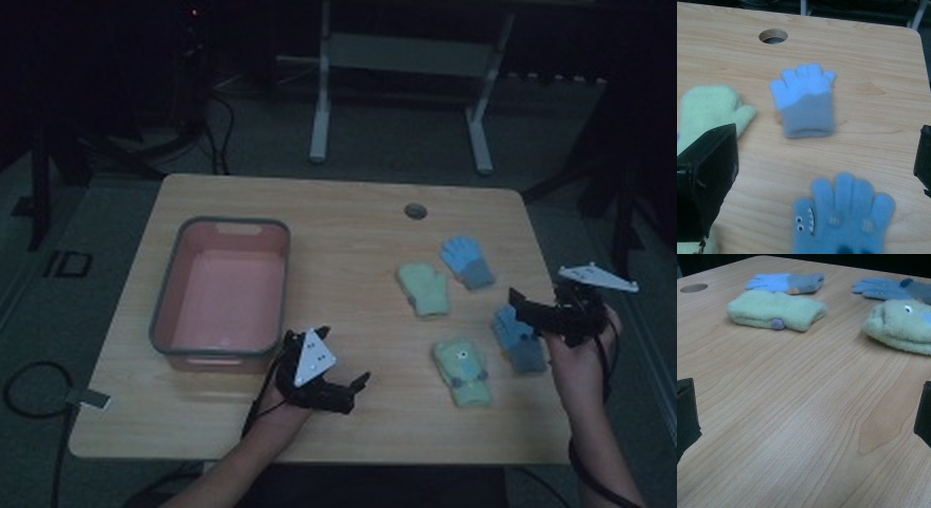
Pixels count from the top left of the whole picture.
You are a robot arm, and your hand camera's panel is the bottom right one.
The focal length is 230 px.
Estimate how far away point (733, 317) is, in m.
0.278
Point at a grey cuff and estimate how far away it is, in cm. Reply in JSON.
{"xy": [806, 283], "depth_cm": 34.6}
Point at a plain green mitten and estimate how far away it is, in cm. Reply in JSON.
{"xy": [777, 308], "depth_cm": 27.1}
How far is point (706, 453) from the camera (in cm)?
14.7
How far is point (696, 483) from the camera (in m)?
0.132
